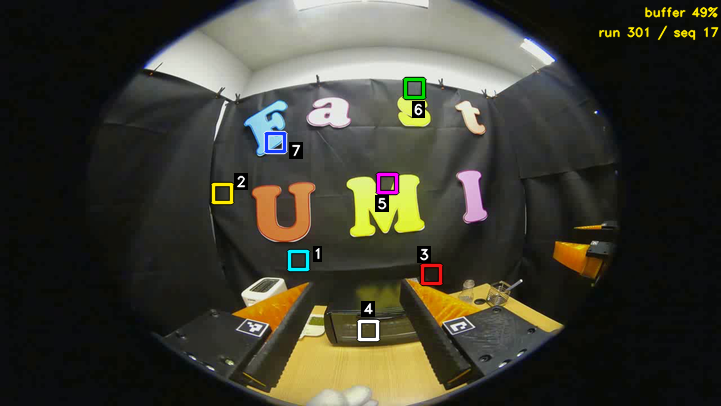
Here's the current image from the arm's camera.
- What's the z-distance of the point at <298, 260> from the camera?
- 70.3 cm
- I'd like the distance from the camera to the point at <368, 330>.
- 35.8 cm
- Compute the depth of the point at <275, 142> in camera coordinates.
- 76.5 cm
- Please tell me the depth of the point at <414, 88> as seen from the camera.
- 80.8 cm
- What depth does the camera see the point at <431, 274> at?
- 71.1 cm
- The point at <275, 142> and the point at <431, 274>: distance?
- 101.8 cm
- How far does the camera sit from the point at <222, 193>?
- 68.6 cm
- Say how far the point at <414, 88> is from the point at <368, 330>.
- 127.0 cm
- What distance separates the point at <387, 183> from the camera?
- 78.3 cm
